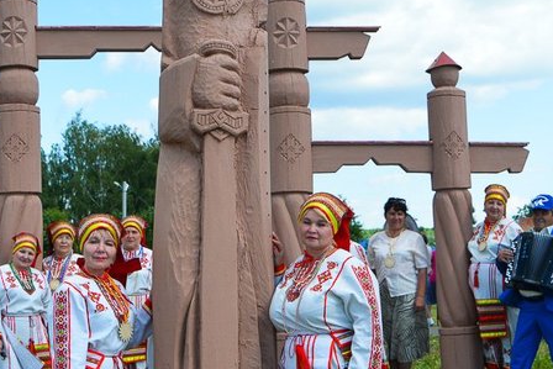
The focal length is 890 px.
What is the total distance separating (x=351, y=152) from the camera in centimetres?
801

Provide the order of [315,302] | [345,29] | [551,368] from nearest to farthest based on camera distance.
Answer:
[315,302] → [345,29] → [551,368]

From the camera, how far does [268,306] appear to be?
14.0 feet

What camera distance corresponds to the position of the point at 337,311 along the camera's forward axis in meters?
4.01

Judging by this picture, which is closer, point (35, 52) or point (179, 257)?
point (179, 257)

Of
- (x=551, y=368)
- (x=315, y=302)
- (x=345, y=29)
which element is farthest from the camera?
(x=551, y=368)

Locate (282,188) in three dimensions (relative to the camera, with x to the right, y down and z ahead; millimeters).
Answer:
(44, 32, 7672)

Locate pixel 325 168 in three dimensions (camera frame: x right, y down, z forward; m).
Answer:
(0.43, -0.14, 7.98)

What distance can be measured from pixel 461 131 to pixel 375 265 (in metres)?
1.49

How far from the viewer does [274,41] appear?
8.11 metres

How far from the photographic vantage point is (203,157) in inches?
166

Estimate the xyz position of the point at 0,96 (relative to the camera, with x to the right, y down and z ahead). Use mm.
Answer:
(-2403, -764, 7655)

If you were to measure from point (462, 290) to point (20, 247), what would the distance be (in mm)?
3806

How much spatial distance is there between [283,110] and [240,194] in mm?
3648

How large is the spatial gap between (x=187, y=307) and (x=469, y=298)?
14.2 ft

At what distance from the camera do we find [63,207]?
37.4 meters

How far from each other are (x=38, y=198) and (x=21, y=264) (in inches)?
30.2

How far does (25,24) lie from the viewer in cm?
767

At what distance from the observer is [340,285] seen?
399 cm

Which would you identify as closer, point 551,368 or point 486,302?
point 486,302

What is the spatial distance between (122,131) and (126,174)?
2.96 metres

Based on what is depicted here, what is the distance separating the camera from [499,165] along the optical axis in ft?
26.9

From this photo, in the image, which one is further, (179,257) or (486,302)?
(486,302)
